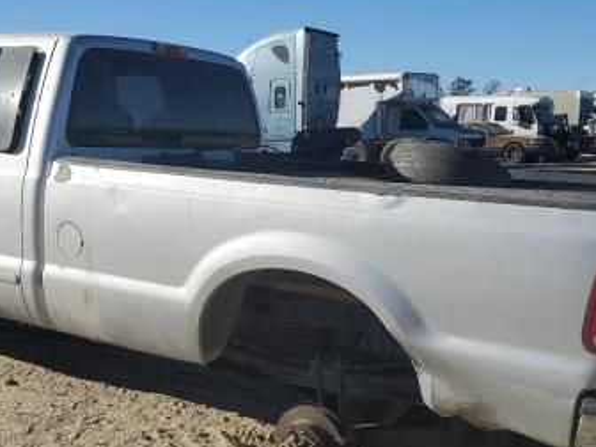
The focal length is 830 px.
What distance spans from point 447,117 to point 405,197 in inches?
829

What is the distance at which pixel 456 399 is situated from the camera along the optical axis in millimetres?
3215

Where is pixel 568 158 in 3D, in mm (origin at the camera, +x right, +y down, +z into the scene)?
(10409, -2473, 33125)

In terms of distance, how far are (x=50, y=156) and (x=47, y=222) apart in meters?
0.34

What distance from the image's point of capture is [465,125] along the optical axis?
30386 millimetres

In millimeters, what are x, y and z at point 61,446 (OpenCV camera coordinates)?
(-1153, 1084, 3944)

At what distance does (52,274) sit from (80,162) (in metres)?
0.58

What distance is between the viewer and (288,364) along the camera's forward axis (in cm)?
400

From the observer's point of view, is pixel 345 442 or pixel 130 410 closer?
pixel 345 442

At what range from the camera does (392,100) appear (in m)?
22.6

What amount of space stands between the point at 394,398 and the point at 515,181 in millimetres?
1655

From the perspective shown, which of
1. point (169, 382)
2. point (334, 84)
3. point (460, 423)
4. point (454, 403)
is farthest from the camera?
point (334, 84)

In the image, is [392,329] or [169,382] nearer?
[392,329]

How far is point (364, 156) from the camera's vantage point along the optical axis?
221 inches

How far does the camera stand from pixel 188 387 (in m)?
4.90

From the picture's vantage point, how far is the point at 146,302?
382 cm

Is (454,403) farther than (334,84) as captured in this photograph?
No

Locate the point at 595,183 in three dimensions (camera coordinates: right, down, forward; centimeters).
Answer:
(161, -21, 466)

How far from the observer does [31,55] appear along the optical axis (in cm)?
448

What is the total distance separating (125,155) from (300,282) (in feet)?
4.99

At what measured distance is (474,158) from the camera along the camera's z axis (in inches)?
173

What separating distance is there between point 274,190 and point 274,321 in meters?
0.80

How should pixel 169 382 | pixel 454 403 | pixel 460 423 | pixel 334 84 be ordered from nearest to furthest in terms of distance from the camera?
pixel 454 403 < pixel 460 423 < pixel 169 382 < pixel 334 84
